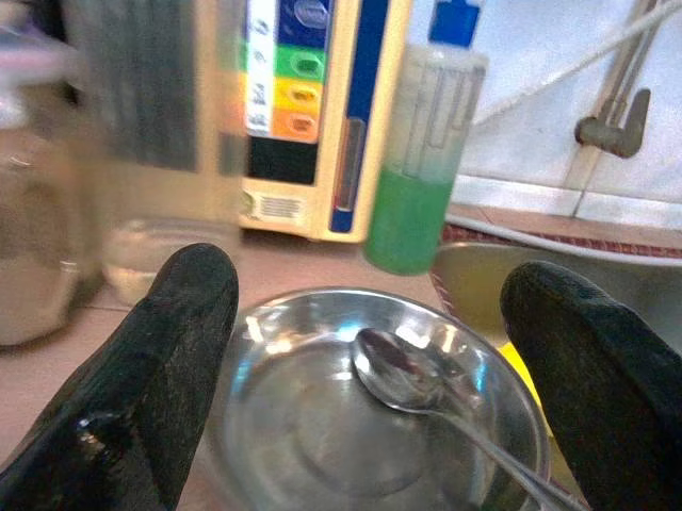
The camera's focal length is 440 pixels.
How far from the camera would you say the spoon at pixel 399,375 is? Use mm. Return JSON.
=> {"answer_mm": 233}
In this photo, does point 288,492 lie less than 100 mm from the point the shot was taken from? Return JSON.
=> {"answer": false}
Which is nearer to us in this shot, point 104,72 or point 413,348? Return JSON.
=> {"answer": "point 104,72"}
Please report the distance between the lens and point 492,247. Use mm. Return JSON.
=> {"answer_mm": 448}
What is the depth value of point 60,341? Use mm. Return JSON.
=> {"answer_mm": 231}
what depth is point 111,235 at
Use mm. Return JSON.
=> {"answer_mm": 242}
